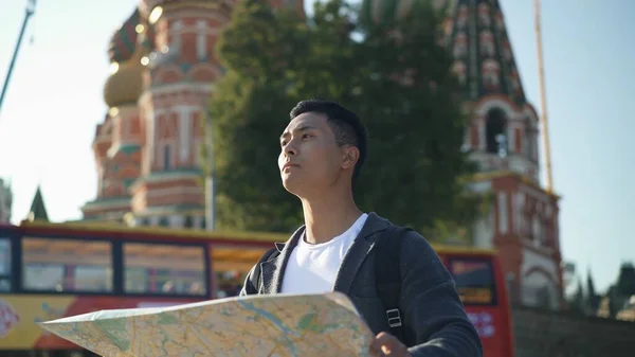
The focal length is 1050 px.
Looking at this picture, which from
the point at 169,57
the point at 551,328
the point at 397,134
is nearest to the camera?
the point at 397,134

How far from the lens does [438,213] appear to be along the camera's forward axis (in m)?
24.4

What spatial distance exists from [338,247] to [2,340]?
1346cm

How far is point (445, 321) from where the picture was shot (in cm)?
274

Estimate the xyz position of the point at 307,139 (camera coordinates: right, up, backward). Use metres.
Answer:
(-0.03, 0.12, -3.21)

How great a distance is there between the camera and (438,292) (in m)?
2.81

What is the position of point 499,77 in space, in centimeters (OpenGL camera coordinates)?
(832, 461, -4812)

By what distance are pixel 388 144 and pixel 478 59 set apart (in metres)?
26.1

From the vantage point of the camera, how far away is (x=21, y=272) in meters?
15.5

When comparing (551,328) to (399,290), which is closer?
(399,290)

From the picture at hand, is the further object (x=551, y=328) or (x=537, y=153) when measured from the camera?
(x=537, y=153)

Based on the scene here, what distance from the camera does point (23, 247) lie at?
15.5m

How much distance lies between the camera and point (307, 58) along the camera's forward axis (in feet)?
81.3

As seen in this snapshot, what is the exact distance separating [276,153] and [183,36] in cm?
1781

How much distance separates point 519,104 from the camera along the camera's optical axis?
47.3 m

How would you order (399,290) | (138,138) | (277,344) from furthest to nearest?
1. (138,138)
2. (399,290)
3. (277,344)

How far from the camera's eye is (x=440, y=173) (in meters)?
24.7

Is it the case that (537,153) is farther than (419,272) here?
Yes

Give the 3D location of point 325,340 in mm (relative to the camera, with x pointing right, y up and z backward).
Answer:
(18, -374, -2422)

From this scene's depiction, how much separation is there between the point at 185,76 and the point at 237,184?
16826 mm

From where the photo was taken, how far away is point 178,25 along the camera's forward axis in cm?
4066

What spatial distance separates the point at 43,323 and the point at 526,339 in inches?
1060

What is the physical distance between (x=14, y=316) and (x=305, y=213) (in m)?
13.2
